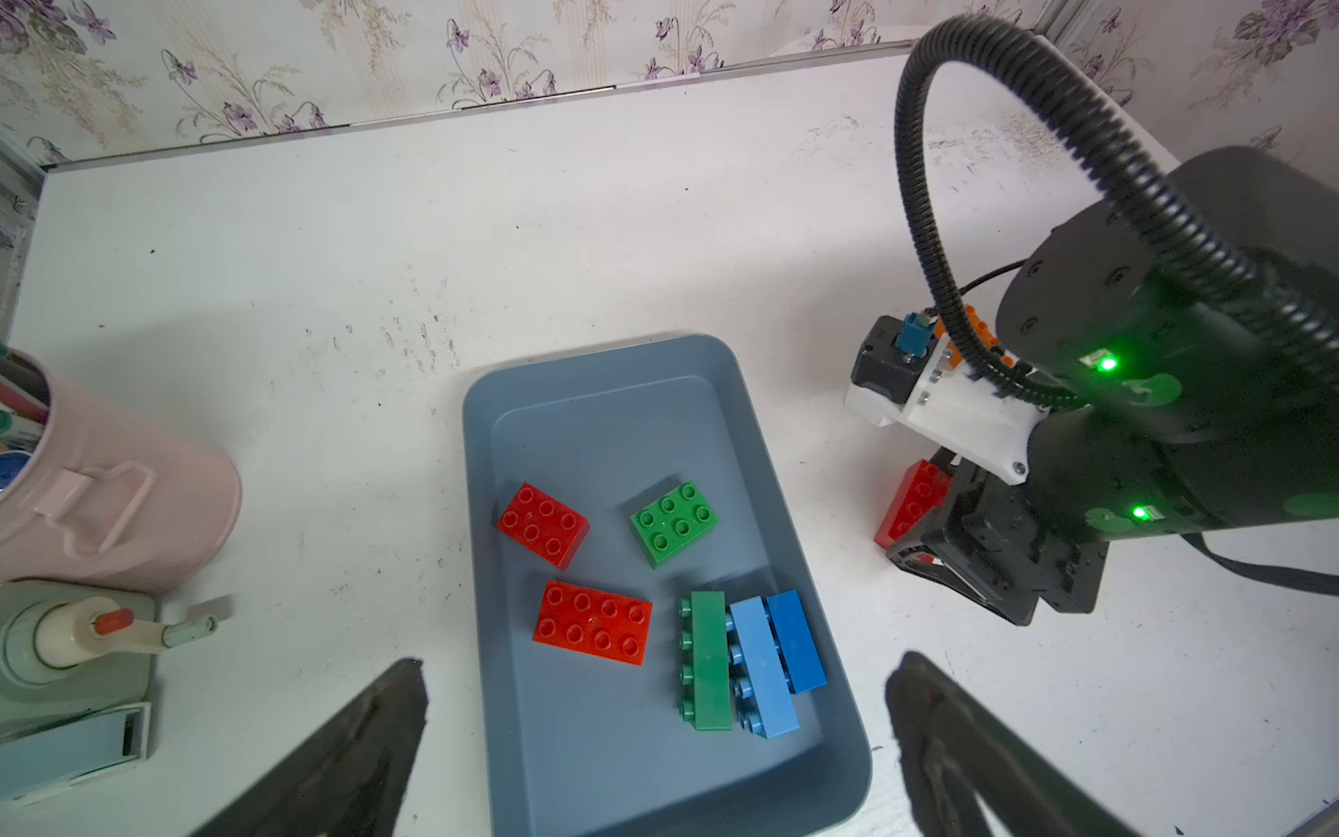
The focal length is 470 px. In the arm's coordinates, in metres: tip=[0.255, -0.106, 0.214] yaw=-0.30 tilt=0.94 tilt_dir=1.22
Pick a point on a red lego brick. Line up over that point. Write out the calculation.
Red lego brick: at (597, 623)
Going straight down, the gripper lands at: (636, 671)
Offset right in the picture ≈ -0.023 m
Offset up in the picture ≈ 0.023 m
Picture right, in the arm's axes = (cos(yaw), sin(yaw)) = (cos(-0.30), sin(-0.30)) = (0.955, -0.296)
Picture up, in the arm's axes = (-sin(yaw), cos(yaw)) = (0.296, 0.955)
Move = offset right × picture right + offset up × picture up = -0.023 × (0.955, -0.296) + 0.023 × (0.296, 0.955) = (-0.015, 0.029) m
New position = tip + move = (0.255, -0.106) + (-0.015, 0.029) = (0.240, -0.077) m
Length of the move = √((-0.015)² + 0.029²) = 0.033 m
Lined up before moving (within 0.02 m)? 0.033 ≥ 0.02, so no
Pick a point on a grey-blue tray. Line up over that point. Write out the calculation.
Grey-blue tray: at (621, 423)
Going straight down, the gripper lands at: (636, 671)
Offset right in the picture ≈ -0.014 m
Offset up in the picture ≈ 0.152 m
Picture right, in the arm's axes = (cos(yaw), sin(yaw)) = (cos(-0.30), sin(-0.30)) = (0.955, -0.296)
Picture up, in the arm's axes = (-sin(yaw), cos(yaw)) = (0.296, 0.955)
Move = offset right × picture right + offset up × picture up = -0.014 × (0.955, -0.296) + 0.152 × (0.296, 0.955) = (0.032, 0.149) m
New position = tip + move = (0.255, -0.106) + (0.032, 0.149) = (0.287, 0.043) m
Length of the move = √(0.032² + 0.149²) = 0.152 m
Lined up before moving (within 0.02 m)? 0.152 ≥ 0.02, so no
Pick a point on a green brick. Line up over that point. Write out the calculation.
Green brick: at (676, 518)
Going straight down, the gripper lands at: (636, 671)
Offset right in the picture ≈ 0.022 m
Offset up in the picture ≈ 0.080 m
Picture right, in the arm's axes = (cos(yaw), sin(yaw)) = (cos(-0.30), sin(-0.30)) = (0.955, -0.296)
Picture up, in the arm's axes = (-sin(yaw), cos(yaw)) = (0.296, 0.955)
Move = offset right × picture right + offset up × picture up = 0.022 × (0.955, -0.296) + 0.080 × (0.296, 0.955) = (0.045, 0.070) m
New position = tip + move = (0.255, -0.106) + (0.045, 0.070) = (0.300, -0.036) m
Length of the move = √(0.045² + 0.070²) = 0.083 m
Lined up before moving (within 0.02 m)? 0.083 ≥ 0.02, so no
